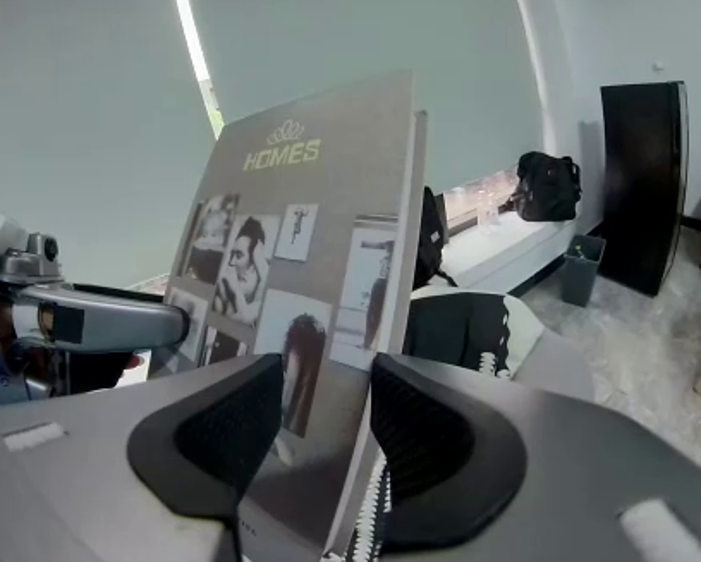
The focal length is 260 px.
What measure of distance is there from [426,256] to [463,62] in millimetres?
949

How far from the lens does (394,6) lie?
707 millimetres

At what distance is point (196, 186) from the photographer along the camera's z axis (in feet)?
2.559

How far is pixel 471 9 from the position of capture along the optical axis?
0.811 m

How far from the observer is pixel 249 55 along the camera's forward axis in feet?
2.096

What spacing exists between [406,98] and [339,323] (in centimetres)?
11.8

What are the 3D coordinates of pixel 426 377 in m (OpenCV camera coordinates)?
(0.026, 0.033, 0.089)

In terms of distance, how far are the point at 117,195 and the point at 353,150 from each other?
1.023 m

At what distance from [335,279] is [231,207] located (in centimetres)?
8.0

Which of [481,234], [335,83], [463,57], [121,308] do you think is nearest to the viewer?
[121,308]

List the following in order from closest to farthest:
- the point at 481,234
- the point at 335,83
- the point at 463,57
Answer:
1. the point at 335,83
2. the point at 463,57
3. the point at 481,234

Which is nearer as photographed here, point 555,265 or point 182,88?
point 182,88

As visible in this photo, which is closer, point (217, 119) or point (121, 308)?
point (121, 308)

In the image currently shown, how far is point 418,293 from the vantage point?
92.7 centimetres

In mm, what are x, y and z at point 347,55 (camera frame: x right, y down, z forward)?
(11, -839, 753)

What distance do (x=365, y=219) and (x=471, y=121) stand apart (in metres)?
1.347

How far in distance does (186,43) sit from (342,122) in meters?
0.979

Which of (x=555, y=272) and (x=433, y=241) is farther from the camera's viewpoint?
(x=555, y=272)

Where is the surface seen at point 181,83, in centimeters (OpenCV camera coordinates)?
(-56.7, -64.6, 59.9)

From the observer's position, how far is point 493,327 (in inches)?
31.43

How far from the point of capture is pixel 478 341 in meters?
0.822

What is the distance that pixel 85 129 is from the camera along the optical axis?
20.75 inches

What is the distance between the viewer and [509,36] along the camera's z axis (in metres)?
0.945
